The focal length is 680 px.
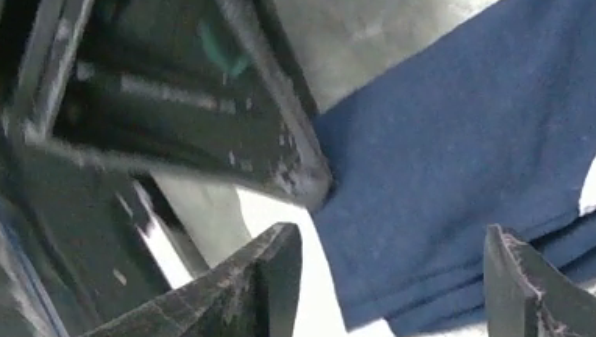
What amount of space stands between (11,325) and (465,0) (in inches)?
8.40

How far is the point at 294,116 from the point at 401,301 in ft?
0.205

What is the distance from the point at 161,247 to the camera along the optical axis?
0.863ft

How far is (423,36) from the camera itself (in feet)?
0.725

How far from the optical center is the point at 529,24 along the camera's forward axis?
189 mm

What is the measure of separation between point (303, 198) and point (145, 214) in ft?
0.271

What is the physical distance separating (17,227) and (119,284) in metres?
0.057

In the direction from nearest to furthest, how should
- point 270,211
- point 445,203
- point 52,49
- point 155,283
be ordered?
1. point 52,49
2. point 445,203
3. point 270,211
4. point 155,283

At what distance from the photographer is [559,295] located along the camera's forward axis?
9.6cm

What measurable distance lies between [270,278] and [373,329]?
0.084 metres

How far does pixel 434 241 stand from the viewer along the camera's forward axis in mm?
194

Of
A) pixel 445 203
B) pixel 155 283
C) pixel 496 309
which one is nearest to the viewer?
pixel 496 309

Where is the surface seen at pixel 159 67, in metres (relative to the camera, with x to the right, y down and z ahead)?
(-0.035, -0.026, 0.185)

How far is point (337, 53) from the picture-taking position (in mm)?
236

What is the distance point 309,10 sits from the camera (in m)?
0.244

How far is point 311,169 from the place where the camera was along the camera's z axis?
0.668 feet

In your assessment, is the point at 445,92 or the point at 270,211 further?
the point at 270,211

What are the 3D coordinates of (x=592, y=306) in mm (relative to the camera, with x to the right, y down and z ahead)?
(41, 20, 91)

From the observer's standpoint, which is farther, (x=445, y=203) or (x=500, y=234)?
(x=445, y=203)

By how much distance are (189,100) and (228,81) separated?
1.2cm

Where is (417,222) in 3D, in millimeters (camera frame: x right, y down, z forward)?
(35, 16, 196)

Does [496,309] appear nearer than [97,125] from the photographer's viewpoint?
Yes

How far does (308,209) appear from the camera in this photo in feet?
0.697
